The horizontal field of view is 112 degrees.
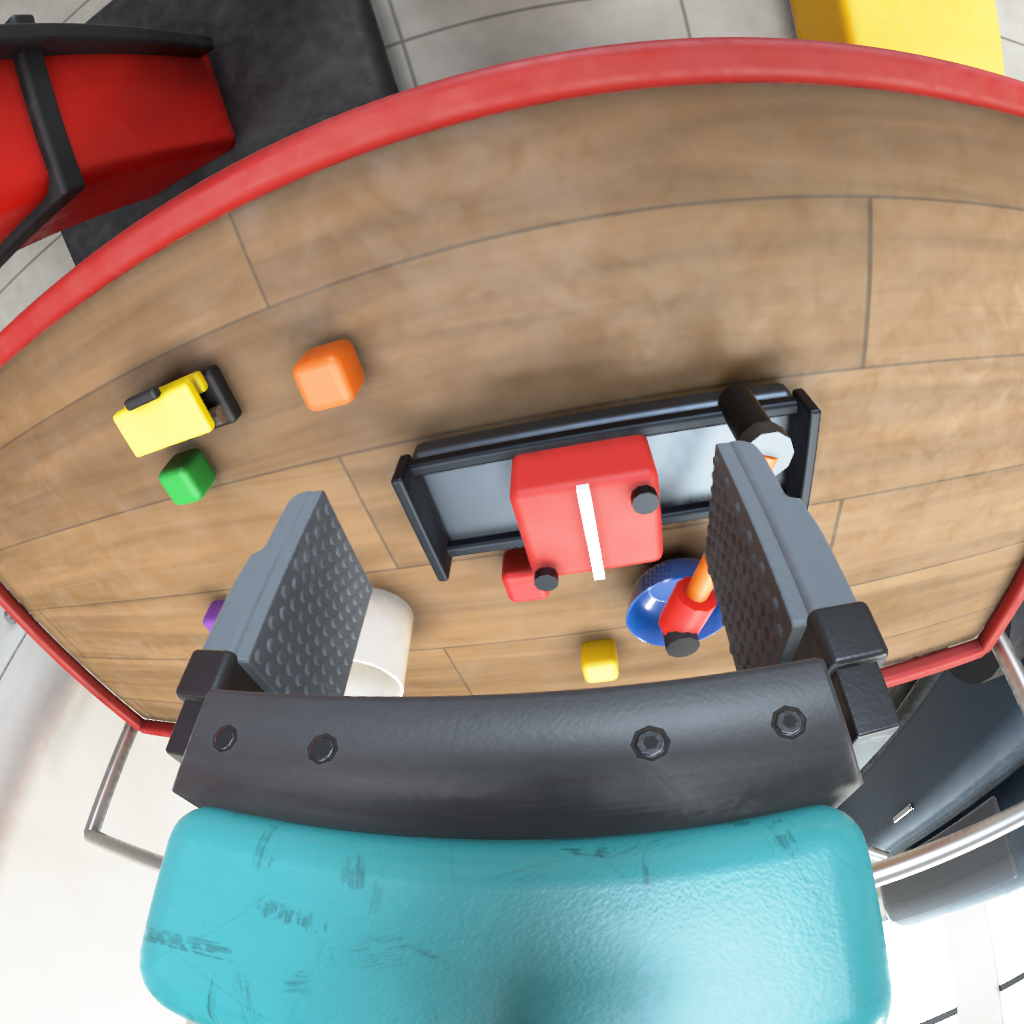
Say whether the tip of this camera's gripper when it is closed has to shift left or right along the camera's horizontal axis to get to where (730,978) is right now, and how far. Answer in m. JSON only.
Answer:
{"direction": "right", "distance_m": 0.019}

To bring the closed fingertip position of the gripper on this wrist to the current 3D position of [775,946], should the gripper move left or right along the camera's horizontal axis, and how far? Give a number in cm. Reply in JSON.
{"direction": "right", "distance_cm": 2.4}

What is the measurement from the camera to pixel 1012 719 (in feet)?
3.877

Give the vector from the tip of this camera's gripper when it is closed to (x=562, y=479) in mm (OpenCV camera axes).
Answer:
(30, -24, 209)

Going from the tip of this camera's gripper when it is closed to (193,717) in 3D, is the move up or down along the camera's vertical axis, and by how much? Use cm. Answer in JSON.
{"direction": "down", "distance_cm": 3.4}

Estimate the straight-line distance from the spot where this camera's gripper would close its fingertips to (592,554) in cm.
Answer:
24.1

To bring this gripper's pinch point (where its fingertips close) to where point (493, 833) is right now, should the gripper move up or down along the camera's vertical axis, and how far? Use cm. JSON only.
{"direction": "down", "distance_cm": 3.3}

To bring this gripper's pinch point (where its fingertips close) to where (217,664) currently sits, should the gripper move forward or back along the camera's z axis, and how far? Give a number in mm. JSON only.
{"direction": "back", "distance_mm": 47}

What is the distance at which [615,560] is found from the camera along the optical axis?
1.230 ft

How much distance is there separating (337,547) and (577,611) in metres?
0.445

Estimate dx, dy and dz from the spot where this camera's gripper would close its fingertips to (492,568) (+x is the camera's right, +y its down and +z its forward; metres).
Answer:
(-0.022, 0.052, 0.378)

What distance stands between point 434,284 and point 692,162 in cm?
19.0

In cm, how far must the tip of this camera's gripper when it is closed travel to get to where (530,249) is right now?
25.2

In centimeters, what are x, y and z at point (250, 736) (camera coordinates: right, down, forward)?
(-3.9, 3.3, 6.6)

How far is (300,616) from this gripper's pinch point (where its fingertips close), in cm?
5.8

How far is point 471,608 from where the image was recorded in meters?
0.551

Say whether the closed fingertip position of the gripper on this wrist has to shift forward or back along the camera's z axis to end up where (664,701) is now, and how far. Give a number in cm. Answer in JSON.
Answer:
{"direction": "back", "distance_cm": 7.0}

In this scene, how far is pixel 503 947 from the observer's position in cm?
4.1

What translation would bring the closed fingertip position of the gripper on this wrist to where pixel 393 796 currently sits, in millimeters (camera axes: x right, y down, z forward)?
(-17, 32, -74)

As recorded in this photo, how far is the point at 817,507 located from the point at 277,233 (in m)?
0.511
